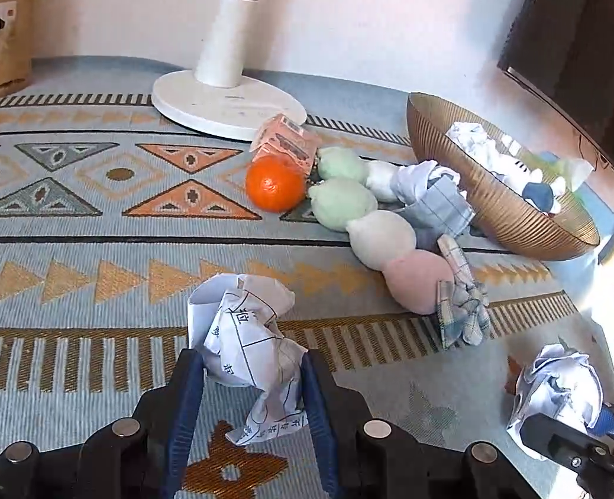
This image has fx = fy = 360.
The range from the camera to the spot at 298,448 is 0.131 m.
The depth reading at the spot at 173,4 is 0.322 m.
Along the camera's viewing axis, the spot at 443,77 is 0.504 m out.
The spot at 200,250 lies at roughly 0.190 m from the camera.
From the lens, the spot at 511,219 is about 0.263 m away.
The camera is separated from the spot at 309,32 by 0.401 m.
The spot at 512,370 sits 0.211 m from the camera.
